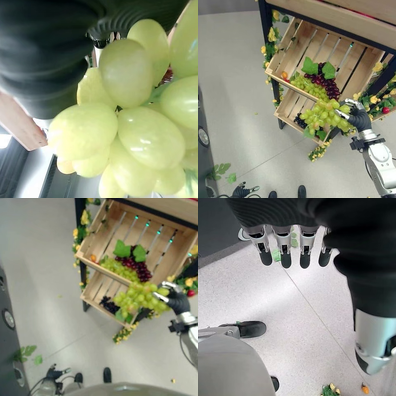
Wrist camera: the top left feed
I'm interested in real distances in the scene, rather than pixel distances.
(1) What's the length of the vector from the spot at pixel (106, 7) to the spot at pixel (190, 99)?
Solution: 5.5 cm
(2) What's the camera's distance to the spot at pixel (106, 7)?
Solution: 6.0 cm
(3) what is distance of the spot at pixel (131, 126) to the camera
Solution: 6.7 cm
